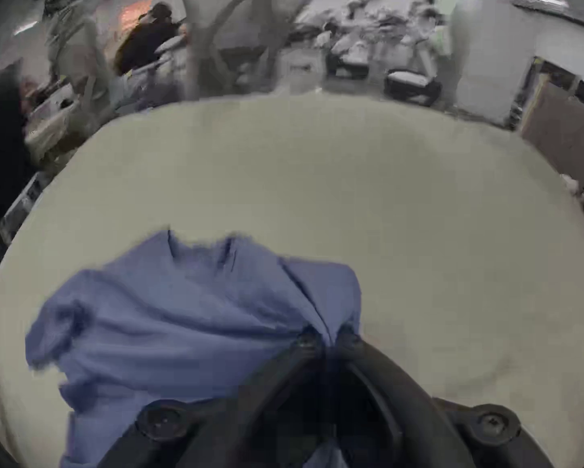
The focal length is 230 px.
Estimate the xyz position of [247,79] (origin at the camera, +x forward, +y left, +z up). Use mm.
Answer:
(752, 192, 588)

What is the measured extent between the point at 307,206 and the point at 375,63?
3.84 metres

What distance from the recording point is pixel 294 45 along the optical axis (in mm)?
4683

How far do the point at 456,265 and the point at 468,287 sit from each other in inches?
1.51

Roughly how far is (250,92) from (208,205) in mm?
686

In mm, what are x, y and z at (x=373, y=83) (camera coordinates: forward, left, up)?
(2718, -1111, 2202)

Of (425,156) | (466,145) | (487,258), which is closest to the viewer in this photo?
(487,258)

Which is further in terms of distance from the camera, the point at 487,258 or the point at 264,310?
the point at 487,258

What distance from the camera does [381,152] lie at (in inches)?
17.93

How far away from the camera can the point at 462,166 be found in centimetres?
43.5

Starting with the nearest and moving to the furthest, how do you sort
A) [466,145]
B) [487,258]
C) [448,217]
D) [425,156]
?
[487,258], [448,217], [425,156], [466,145]

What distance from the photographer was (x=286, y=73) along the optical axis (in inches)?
119.36

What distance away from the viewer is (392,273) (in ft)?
0.87

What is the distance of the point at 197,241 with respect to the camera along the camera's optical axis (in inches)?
12.17

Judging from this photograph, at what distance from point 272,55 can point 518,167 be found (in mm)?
973

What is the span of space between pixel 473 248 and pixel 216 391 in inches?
15.08

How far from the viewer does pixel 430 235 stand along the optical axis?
0.30 meters

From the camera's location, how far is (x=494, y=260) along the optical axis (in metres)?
0.26

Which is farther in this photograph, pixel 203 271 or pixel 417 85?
pixel 417 85

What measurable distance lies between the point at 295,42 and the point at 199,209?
257.14 inches

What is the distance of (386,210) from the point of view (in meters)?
0.34

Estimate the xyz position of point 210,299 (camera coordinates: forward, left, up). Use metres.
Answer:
(0.181, 0.069, -0.054)
